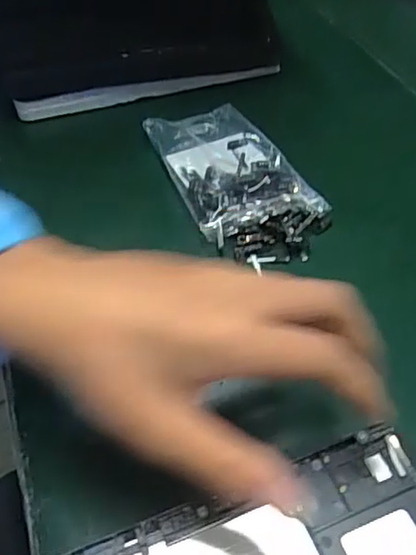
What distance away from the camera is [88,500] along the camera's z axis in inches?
11.97

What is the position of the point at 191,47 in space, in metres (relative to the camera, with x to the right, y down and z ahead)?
(-0.014, -0.197, 0.495)

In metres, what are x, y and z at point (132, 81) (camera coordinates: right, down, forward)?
(-0.065, -0.170, 0.503)

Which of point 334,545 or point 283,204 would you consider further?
point 283,204

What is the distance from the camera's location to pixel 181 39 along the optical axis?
487 mm

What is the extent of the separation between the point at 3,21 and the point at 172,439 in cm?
35.9

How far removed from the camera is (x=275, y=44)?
49.6 centimetres

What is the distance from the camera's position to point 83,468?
0.309m

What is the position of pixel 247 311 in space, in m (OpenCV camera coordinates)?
(0.016, 0.013, 0.239)

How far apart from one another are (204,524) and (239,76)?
1.292 ft

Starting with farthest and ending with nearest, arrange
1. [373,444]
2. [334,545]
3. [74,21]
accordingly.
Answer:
[74,21] → [373,444] → [334,545]

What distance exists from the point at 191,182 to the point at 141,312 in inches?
8.76

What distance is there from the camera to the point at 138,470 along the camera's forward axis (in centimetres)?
30.9

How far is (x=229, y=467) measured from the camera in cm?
22.4

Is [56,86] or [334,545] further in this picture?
[56,86]

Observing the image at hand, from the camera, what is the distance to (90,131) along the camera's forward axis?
0.534 m

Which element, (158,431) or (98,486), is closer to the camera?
(158,431)

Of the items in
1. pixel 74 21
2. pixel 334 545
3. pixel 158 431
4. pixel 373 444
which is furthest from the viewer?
pixel 74 21

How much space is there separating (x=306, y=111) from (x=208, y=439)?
448mm

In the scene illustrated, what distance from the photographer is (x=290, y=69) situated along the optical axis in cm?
58.3

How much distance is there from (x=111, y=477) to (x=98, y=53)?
1.101ft

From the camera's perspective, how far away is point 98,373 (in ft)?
0.756

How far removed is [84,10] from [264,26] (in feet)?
0.482
